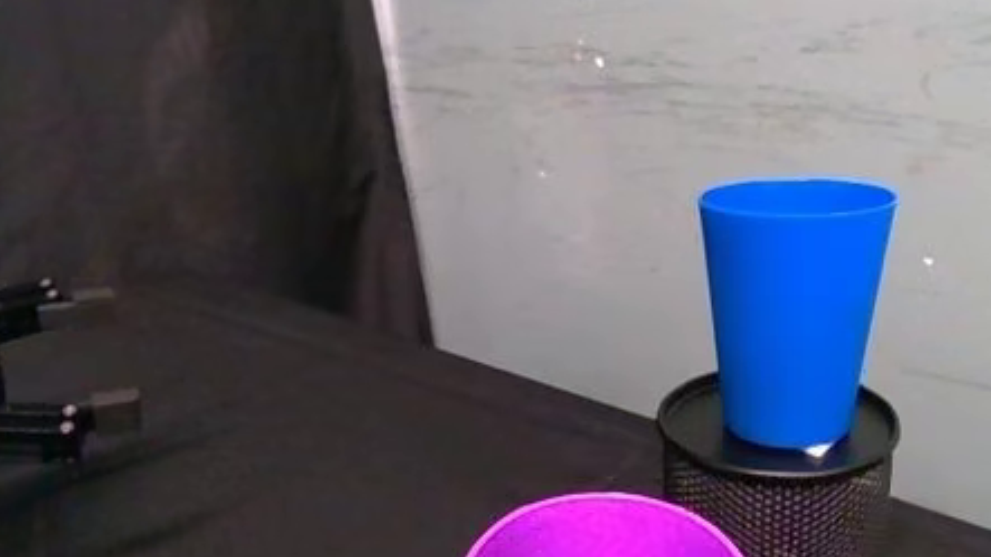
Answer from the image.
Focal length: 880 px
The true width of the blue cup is 5 cm.
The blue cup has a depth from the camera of 27 cm.
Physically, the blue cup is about 10 cm in length.
